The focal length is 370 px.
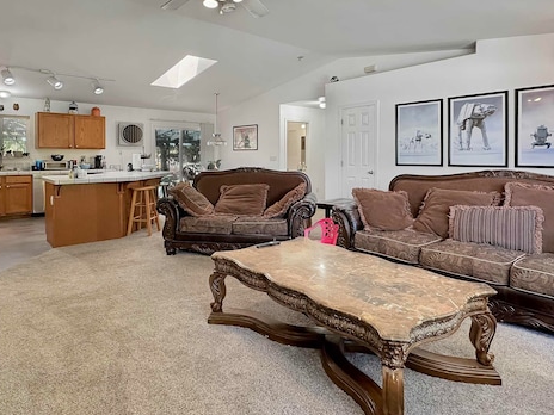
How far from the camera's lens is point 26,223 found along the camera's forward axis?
705cm

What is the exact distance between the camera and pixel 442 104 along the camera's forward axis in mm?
4951

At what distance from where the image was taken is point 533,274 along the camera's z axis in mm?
2328

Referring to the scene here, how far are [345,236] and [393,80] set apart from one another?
3119mm

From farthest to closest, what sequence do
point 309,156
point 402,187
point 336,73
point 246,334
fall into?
point 309,156 > point 336,73 > point 402,187 > point 246,334

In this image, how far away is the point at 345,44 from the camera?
528cm

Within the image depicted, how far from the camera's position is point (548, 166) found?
4.05m

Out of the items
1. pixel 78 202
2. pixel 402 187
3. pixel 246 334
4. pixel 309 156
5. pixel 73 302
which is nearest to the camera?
pixel 246 334

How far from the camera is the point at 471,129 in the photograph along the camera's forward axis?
4.69 meters

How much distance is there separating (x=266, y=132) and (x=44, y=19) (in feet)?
15.3

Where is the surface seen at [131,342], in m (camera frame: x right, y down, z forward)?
(-0.89, 0.83, 2.46)

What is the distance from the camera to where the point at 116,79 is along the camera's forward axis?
6.84m

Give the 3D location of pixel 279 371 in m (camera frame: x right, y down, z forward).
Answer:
(0.03, 0.88, 2.08)

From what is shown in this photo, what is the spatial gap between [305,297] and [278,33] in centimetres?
432

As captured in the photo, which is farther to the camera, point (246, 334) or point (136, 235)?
point (136, 235)

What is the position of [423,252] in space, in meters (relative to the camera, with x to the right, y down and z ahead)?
(1.22, 0.36, 3.00)

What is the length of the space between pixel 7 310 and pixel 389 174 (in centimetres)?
484

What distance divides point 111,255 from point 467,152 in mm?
4705

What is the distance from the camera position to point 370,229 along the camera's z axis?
11.9 ft

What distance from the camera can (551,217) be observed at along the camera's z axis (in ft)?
8.97

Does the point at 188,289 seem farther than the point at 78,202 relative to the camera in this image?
No

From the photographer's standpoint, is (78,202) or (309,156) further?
(309,156)

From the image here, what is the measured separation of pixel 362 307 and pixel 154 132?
8.50 m
